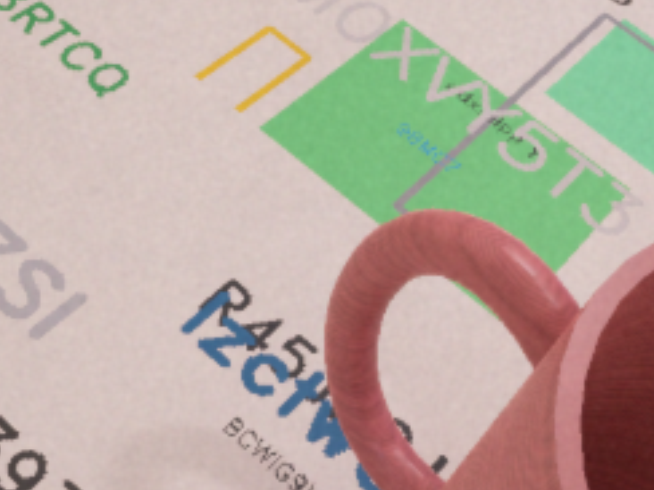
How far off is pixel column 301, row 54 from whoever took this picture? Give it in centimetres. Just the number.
29.5
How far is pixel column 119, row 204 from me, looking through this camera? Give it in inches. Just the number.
10.1
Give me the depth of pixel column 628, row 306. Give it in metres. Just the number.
0.139
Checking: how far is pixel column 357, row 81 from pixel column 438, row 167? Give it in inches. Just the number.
1.3
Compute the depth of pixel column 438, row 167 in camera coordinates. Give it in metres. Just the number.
0.282
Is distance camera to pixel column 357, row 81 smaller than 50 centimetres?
Yes.
